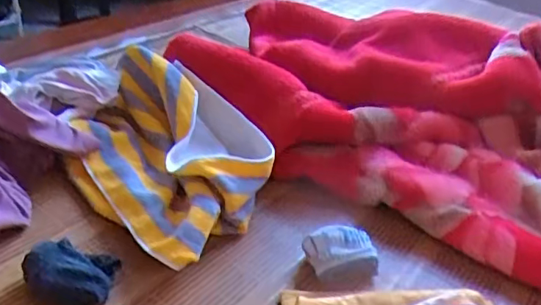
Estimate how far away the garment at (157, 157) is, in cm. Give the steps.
Edges: (98, 112), (244, 230)
Physical size ≈ 24.9 cm
Size in the image = √((244 - 98)² + (230 - 112)²) = 188 px
Focal length ≈ 540 px
Distance = focal length × physical size / size in the image = 540 × 24.9 / 188 = 71.5 cm
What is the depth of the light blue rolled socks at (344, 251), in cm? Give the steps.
Edges: (303, 251), (377, 251)
Physical size ≈ 8.5 cm
Size in the image = 377 - 303 = 74 px
Distance = focal length × physical size / size in the image = 540 × 8.5 / 74 = 62.0 cm
